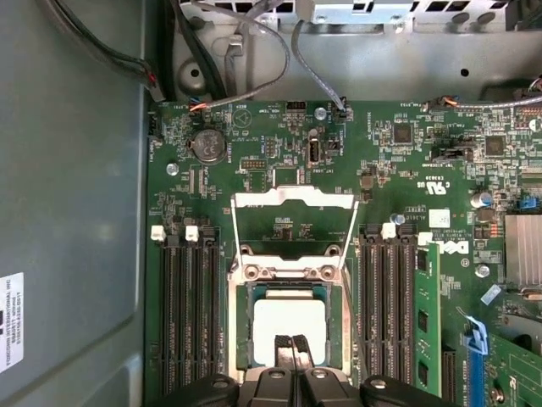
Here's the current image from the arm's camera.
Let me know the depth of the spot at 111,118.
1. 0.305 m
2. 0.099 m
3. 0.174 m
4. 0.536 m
3
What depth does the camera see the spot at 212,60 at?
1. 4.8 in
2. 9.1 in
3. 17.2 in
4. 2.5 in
2
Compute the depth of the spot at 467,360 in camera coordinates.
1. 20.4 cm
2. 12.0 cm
1
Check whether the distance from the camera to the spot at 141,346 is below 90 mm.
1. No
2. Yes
1
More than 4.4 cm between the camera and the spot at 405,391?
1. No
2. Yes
2
